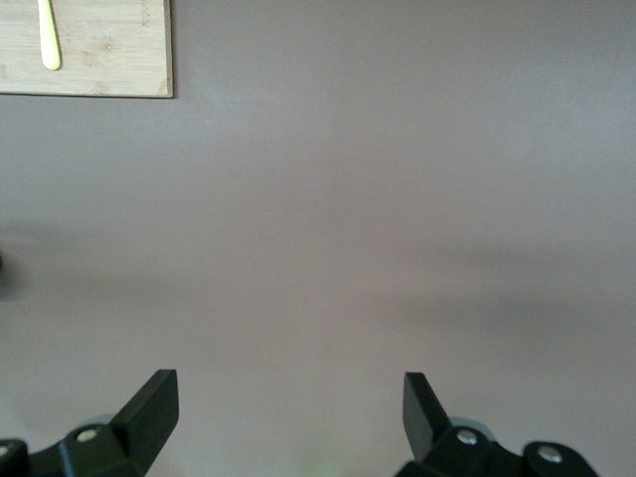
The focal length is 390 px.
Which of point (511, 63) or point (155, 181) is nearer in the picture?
point (511, 63)

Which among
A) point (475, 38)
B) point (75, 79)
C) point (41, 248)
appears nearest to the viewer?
point (475, 38)

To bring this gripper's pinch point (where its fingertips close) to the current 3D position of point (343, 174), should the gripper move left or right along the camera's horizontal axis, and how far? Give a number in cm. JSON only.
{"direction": "right", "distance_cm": 4.3}

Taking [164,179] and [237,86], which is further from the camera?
[164,179]

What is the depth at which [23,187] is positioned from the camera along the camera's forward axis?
22.95 inches

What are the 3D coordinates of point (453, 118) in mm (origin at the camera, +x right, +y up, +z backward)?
(179, 163, -516)

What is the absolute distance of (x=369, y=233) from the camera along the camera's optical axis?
558 millimetres

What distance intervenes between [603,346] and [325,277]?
428mm

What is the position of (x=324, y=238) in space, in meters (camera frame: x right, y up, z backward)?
(0.006, 0.003, -0.565)

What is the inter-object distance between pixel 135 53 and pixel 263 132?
0.203 meters

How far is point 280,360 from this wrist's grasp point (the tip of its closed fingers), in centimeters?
47.2

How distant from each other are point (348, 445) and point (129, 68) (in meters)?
0.668

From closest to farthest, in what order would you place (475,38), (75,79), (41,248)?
(475,38), (75,79), (41,248)

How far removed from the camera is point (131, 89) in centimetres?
53.3

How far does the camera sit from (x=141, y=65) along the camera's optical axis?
523 millimetres

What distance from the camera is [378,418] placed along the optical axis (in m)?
0.624

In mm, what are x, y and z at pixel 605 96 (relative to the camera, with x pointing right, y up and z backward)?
(371, 186, -496)

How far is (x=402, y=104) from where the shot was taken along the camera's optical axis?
517mm

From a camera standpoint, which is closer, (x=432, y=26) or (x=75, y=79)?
(x=432, y=26)

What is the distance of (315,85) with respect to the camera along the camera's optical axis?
52.0 cm

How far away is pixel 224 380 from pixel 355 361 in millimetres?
218

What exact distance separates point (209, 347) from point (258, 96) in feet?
1.288

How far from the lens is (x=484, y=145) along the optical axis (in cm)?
52.0

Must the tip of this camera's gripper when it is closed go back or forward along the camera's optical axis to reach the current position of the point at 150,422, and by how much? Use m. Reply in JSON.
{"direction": "back", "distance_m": 0.038}

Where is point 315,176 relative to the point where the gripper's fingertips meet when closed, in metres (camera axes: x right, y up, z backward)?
(0.004, 0.150, -0.383)

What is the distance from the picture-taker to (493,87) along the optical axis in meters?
0.504

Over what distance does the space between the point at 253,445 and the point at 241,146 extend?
0.496m
